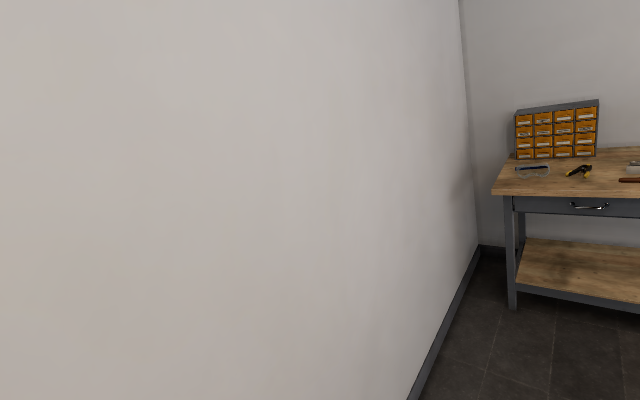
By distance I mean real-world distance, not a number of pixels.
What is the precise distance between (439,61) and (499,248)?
161.2cm

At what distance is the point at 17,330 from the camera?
1.508 feet

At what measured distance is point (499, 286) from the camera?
7.368 ft

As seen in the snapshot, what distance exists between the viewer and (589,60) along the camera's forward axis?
1.731m

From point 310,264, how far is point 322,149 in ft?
1.216

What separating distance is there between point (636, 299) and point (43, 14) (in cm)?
250.0

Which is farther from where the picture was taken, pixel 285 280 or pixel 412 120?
pixel 412 120

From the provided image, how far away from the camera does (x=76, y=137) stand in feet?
1.659

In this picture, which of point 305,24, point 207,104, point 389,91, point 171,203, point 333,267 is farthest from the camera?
point 389,91

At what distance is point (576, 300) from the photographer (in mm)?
1768

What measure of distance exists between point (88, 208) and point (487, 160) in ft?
7.982

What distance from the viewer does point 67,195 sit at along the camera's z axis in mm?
499

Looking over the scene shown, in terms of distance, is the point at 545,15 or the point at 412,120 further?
the point at 545,15

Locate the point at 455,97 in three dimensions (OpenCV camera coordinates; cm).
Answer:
(89.2, -67.4, 200.6)

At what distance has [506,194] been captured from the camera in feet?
5.530

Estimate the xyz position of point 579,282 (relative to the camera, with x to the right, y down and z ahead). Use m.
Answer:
(1.522, 0.484, 1.789)

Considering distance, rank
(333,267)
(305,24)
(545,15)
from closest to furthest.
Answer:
1. (305,24)
2. (333,267)
3. (545,15)

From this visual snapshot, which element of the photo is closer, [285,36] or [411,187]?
[285,36]

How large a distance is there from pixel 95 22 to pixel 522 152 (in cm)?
223.2

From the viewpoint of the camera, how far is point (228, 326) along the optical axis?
2.434 feet

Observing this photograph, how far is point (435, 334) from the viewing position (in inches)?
73.63

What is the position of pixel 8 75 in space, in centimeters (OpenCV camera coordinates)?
(-45.3, -18.1, 44.3)

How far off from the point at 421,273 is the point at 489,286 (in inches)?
37.90
